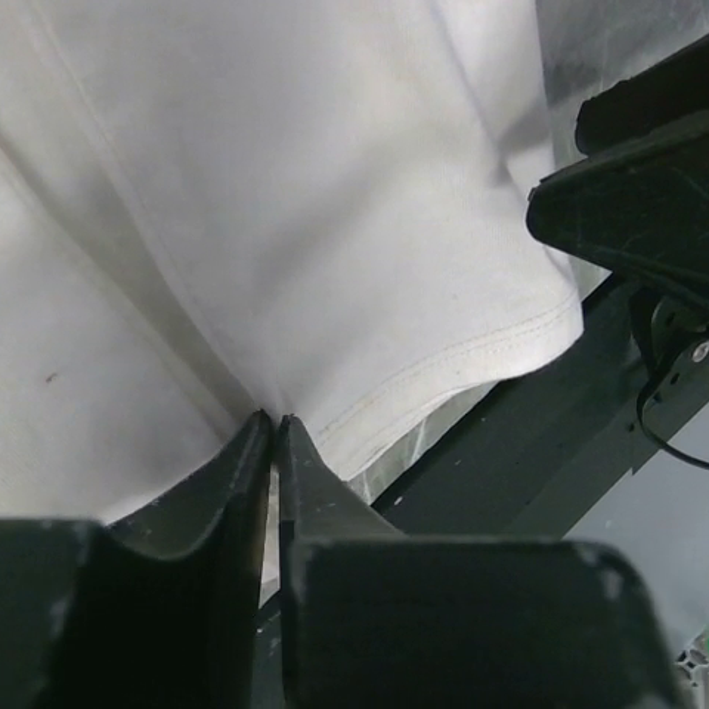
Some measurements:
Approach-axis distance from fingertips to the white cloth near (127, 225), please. 1.4 centimetres more.
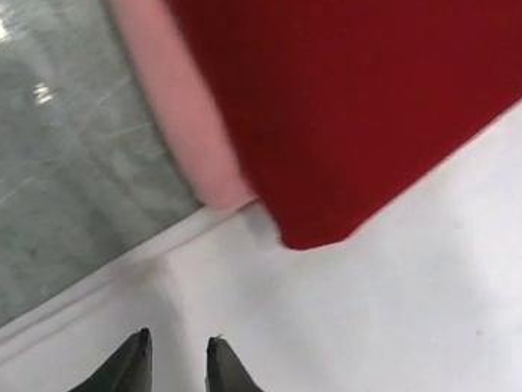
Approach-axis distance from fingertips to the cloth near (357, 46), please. 6.3 centimetres more.
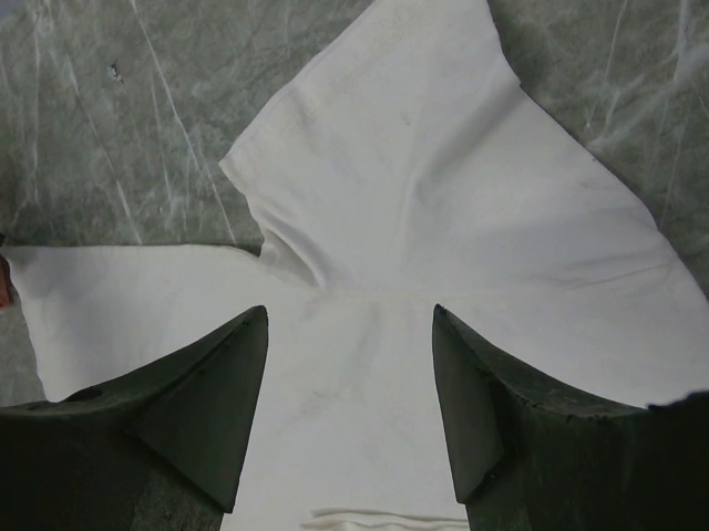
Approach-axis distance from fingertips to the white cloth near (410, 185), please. 9.8 centimetres more.
